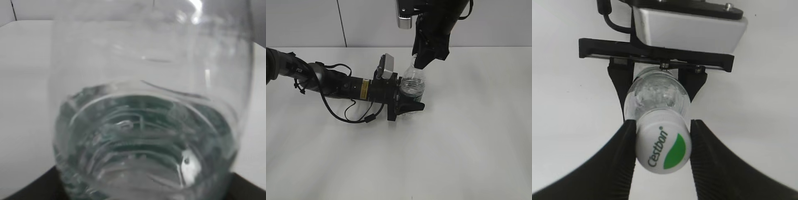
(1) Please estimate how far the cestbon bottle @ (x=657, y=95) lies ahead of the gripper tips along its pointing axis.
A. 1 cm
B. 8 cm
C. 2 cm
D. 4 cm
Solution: D. 4 cm
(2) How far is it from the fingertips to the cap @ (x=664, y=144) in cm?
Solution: 2 cm.
